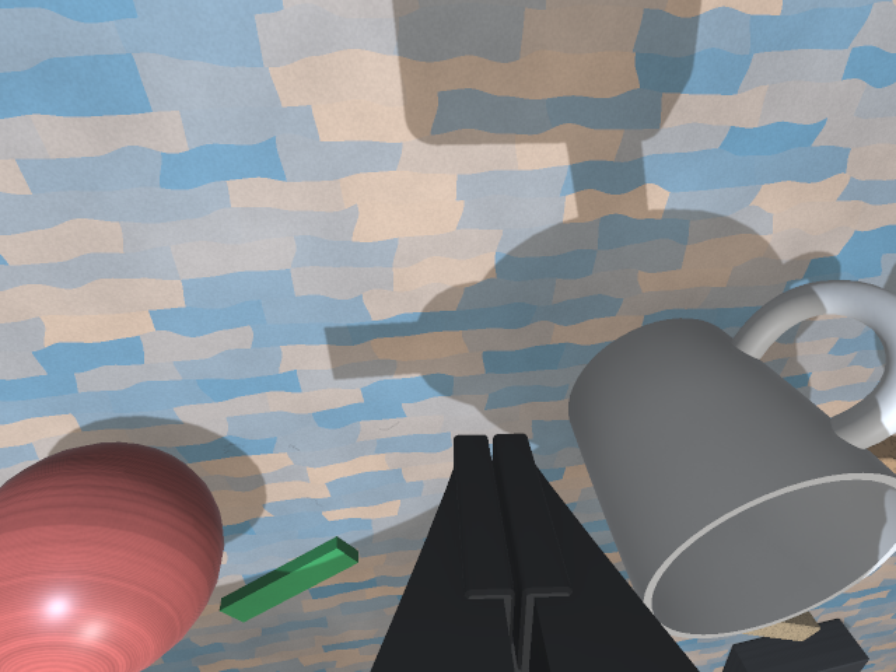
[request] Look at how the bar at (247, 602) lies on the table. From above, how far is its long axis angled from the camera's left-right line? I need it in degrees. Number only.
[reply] 31
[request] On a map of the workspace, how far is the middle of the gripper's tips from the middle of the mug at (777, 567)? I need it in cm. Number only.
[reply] 10
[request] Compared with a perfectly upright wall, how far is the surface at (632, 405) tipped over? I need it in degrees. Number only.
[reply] 4
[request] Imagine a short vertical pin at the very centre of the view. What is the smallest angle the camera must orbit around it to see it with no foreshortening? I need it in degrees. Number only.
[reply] 53
